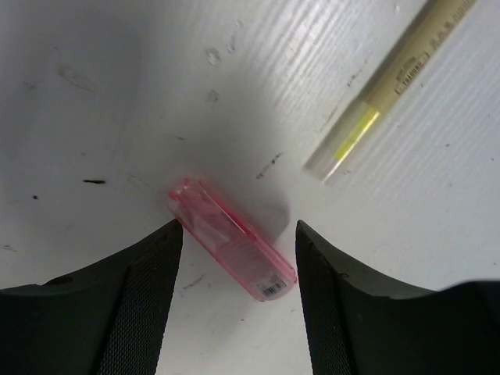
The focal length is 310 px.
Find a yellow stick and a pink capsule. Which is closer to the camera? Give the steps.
Yellow stick: pixel (391, 86), depth ≈ 12.3 cm
Pink capsule: pixel (232, 238), depth ≈ 14.6 cm
Comparison: 12.3 < 14.6
Answer: yellow stick
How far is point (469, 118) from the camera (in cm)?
14.2
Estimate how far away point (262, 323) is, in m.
0.195
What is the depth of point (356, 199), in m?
0.157
